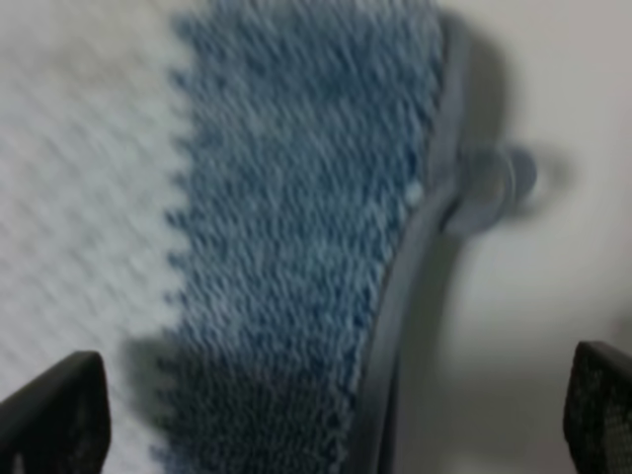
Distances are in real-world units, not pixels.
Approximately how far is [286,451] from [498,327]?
0.206ft

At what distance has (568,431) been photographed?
0.373 feet

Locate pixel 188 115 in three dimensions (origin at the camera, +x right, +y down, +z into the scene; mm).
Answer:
(-25, -24, 118)

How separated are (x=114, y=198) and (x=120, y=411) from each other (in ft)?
0.158

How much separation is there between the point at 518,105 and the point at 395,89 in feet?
0.138

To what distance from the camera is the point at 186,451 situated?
0.452 ft

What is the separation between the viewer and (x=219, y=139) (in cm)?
11.8

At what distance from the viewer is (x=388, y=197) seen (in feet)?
0.395

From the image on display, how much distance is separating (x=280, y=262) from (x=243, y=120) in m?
0.030

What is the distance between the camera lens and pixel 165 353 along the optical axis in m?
0.131

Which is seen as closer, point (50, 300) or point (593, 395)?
point (593, 395)

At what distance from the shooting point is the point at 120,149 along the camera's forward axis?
121 mm

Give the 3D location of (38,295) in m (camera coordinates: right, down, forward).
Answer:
(-0.060, 0.012, 0.129)

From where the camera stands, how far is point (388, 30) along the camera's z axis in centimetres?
11.2

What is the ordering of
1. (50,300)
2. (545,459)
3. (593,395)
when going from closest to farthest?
(593,395)
(50,300)
(545,459)

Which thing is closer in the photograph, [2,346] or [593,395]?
[593,395]

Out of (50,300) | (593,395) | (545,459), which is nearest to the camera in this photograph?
(593,395)

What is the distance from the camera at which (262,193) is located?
12.1 cm

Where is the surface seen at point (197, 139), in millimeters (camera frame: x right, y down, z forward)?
(-24, -20, 119)

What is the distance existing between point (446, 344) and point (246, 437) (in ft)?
0.189

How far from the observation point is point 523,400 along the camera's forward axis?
0.163m

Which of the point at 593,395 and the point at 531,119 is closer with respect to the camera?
the point at 593,395

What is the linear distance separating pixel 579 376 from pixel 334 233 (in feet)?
0.172
